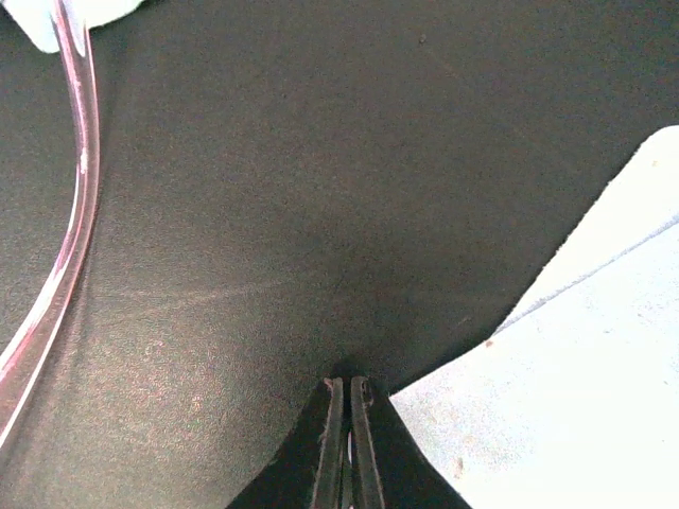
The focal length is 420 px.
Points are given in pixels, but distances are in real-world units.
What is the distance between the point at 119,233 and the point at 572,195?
10.3 cm

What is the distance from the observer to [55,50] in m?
0.09

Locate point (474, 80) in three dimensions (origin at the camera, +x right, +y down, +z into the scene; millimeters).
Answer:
(31, -39, 92)

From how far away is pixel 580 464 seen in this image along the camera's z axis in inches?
3.80

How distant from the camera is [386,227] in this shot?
0.307 feet

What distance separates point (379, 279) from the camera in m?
0.09

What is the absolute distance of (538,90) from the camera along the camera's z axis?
9.2 centimetres

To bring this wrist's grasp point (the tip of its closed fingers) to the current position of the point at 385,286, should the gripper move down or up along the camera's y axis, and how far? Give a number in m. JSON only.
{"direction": "up", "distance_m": 0.026}

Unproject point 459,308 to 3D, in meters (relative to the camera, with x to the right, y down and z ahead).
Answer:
(0.028, 0.012, 0.095)

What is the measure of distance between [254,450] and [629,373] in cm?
8.9

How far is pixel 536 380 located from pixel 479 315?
2.0 centimetres

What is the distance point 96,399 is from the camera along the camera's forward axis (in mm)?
96

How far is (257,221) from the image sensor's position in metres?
0.09

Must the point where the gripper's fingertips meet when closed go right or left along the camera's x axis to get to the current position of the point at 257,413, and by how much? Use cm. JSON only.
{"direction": "left", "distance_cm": 2.1}

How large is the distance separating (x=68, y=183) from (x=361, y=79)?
0.230ft

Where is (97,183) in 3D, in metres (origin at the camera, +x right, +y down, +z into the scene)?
(-0.054, -0.016, 0.093)

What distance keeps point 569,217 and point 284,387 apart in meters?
0.08

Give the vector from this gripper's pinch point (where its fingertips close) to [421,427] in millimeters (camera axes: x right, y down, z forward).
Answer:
(17, 7, 0)

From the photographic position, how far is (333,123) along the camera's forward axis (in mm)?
92

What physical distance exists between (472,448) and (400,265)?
1.82 inches

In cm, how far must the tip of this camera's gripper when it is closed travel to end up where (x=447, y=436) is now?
2.5

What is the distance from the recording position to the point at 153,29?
0.299 feet
